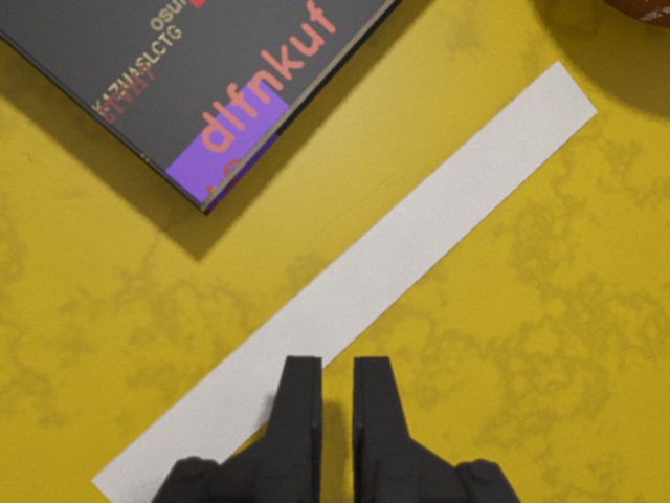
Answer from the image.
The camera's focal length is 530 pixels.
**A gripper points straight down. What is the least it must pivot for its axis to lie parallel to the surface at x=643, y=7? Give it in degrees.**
15

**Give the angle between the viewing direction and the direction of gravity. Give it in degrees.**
10

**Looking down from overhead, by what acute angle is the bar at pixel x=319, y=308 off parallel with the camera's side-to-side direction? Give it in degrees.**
41

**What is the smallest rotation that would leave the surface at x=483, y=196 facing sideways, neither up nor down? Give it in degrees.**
90

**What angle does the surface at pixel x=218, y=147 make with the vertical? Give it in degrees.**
90

